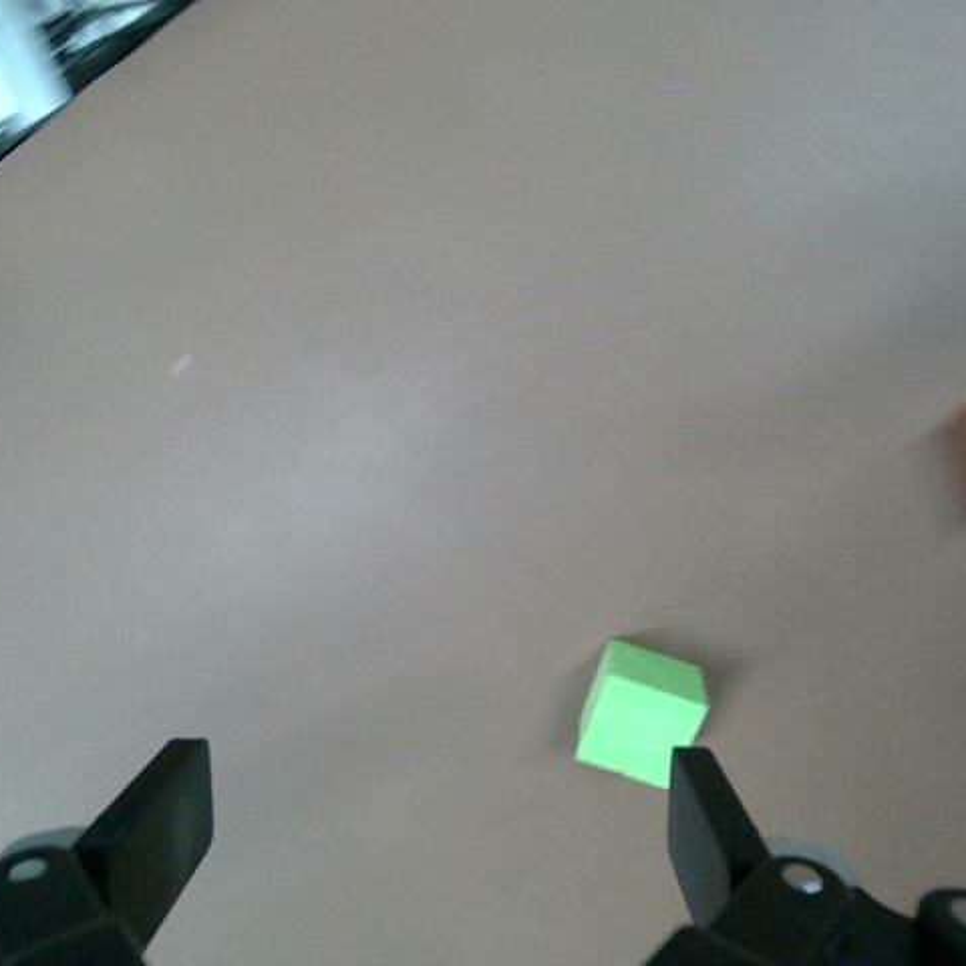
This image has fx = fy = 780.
### what is distance of the green cube at x=640, y=709 to the camera
Reply in plain English.
About 45.9 cm.

### Is the green cube at x=640, y=709 located on the left relative to the gripper in this image? Answer yes or no.
no

